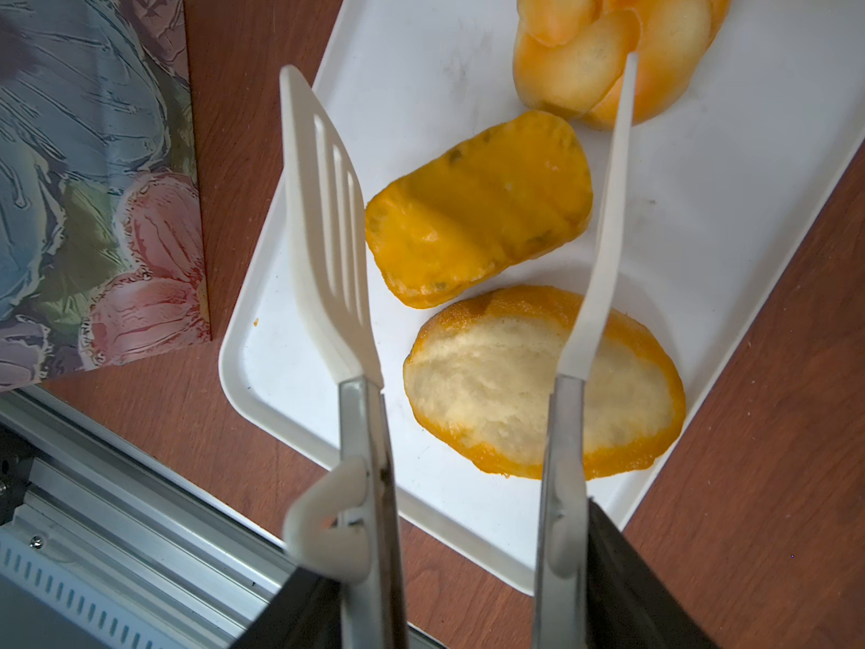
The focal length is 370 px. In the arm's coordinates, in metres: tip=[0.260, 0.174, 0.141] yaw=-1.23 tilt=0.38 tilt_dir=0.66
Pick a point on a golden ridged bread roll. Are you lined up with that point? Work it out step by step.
Golden ridged bread roll: pixel (482, 359)
Spot straight below the gripper: (495, 424)
Offset right in the image: about -0.007 m
Offset up in the image: about 0.026 m
Image right, in the arm's axes = (cos(yaw), sin(yaw)) = (cos(-1.23), sin(-1.23)) = (0.334, -0.942)
Image up, in the arm's axes = (-sin(yaw), cos(yaw)) = (0.942, 0.334)
Move = offset right * image right + offset up * image up = -0.007 * (0.334, -0.942) + 0.026 * (0.942, 0.334) = (0.022, 0.015) m
Goal = tip + move = (0.260, 0.174) + (0.022, 0.015) = (0.282, 0.189) m
Distance to move = sqrt(0.022^2 + 0.015^2) = 0.027 m
Lined up (within 0.02 m)? 0.027 >= 0.02, so no
